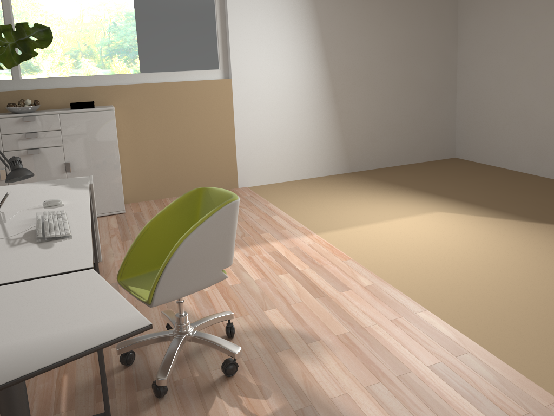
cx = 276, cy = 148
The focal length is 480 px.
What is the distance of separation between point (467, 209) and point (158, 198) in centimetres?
327

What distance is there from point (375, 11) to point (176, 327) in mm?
4906

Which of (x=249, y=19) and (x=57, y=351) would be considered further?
(x=249, y=19)

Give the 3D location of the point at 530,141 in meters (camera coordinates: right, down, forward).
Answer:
(3.04, -0.09, 5.71)

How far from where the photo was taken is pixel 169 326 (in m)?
2.61

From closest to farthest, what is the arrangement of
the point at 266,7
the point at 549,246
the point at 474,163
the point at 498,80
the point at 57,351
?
the point at 57,351, the point at 549,246, the point at 266,7, the point at 498,80, the point at 474,163

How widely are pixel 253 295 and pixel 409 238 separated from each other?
151 cm

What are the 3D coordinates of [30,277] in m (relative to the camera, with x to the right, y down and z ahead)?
(-0.91, 0.47, 1.76)

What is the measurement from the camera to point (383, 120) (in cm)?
636

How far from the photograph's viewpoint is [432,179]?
575 cm

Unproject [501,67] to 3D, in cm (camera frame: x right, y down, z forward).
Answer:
(282, -102, 599)

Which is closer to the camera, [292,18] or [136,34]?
[136,34]

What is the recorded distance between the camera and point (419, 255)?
138 inches

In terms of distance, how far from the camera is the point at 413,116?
6542 mm

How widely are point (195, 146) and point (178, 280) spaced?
3446 mm

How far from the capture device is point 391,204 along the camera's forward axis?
4.80m

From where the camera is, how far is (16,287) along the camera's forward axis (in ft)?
5.51

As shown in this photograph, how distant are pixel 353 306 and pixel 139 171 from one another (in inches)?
126

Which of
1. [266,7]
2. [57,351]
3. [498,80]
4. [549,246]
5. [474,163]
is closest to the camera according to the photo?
[57,351]

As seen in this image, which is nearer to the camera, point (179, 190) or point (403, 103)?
point (179, 190)

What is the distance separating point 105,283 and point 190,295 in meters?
1.45

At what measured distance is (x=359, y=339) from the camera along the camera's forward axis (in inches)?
97.5

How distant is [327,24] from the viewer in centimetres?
586
